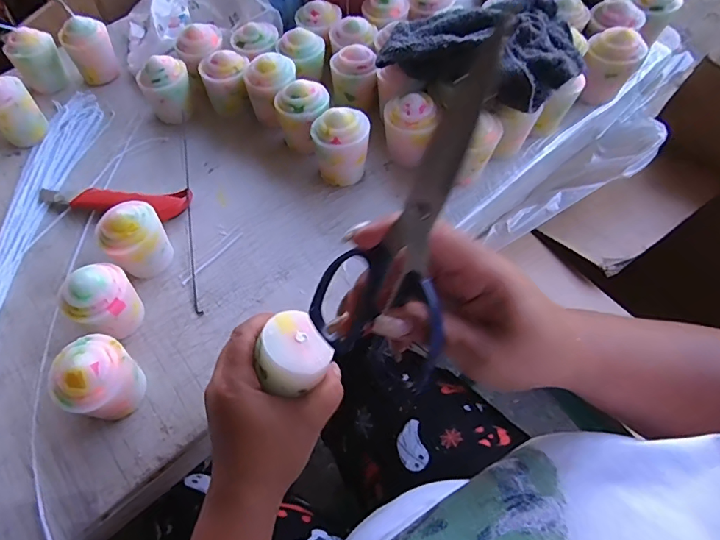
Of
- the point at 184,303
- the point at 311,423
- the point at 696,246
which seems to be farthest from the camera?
the point at 696,246

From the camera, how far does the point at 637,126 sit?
0.576m

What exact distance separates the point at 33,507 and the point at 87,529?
4.5 centimetres

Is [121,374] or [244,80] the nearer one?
[121,374]

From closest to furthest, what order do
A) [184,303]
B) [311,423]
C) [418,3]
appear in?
[311,423] < [184,303] < [418,3]

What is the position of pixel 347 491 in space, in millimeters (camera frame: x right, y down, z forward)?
(-17, 257, 530)

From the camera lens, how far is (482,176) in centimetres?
49.2

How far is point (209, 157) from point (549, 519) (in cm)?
45.7

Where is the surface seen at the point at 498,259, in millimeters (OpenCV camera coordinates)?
(69, -5, 239)

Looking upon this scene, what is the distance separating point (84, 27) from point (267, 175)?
1.001 feet

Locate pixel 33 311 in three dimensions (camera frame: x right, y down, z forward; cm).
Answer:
(-31.1, 4.0, 40.4)

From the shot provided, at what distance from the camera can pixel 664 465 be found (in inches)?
9.42

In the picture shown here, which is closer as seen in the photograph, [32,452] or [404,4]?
[32,452]

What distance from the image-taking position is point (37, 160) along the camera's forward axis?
19.61 inches

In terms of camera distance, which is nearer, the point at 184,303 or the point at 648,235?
the point at 184,303

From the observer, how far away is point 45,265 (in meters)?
0.431

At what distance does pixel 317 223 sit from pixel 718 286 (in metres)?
0.600

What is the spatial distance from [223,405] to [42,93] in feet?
1.748

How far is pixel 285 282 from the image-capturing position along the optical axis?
42.8cm

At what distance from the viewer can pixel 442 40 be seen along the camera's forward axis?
1.432 feet

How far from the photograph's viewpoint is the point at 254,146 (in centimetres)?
52.0

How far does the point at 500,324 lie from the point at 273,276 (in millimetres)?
253

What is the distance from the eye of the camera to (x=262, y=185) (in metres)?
0.487
